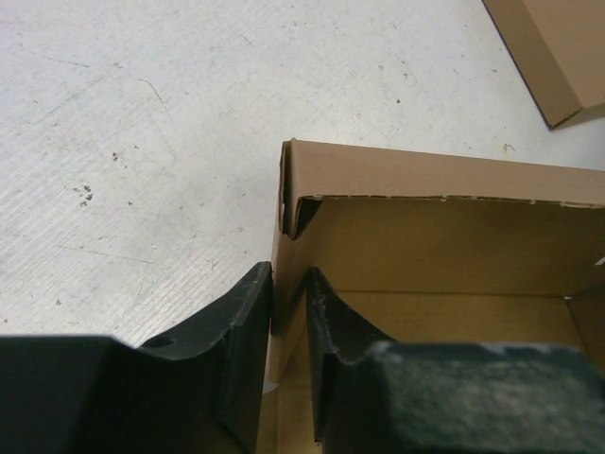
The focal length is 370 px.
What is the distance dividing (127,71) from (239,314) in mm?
189

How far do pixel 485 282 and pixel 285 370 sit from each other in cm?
12.1

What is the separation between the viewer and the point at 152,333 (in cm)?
18.3

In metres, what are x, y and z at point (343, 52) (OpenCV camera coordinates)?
(0.029, -0.120, 0.247)

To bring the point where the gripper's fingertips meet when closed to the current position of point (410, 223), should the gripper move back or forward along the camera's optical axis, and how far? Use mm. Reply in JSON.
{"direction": "forward", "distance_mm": 23}

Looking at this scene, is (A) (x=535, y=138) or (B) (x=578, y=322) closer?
(B) (x=578, y=322)

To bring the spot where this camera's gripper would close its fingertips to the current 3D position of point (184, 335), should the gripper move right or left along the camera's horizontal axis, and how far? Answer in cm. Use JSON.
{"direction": "left", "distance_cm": 2.0}

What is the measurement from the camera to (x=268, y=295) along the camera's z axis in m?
0.127

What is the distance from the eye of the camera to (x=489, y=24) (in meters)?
0.279

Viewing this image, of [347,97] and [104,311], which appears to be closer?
[104,311]

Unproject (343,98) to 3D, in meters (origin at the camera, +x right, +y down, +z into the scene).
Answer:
(0.028, -0.085, 0.238)

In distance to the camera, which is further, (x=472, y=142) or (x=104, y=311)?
(x=472, y=142)

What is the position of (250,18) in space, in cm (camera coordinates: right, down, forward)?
(-3.2, -13.9, 24.1)

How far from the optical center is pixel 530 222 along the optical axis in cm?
17.3

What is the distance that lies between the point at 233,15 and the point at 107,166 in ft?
0.419

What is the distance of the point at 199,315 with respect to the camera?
9.2cm

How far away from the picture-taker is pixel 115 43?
0.719ft

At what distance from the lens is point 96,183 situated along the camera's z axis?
19.7 cm

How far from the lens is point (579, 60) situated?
25.0 cm

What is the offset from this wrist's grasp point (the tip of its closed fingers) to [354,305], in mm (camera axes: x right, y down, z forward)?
(35, 23, 54)

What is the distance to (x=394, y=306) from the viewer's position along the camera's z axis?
205mm

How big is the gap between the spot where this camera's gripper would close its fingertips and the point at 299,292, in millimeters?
9

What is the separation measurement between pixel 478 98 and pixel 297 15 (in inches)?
5.43

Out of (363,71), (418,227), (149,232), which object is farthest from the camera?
(363,71)

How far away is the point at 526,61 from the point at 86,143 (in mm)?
297

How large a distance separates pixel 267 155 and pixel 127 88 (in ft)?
0.295

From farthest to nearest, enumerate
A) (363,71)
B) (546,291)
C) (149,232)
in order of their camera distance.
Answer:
(363,71) > (546,291) > (149,232)
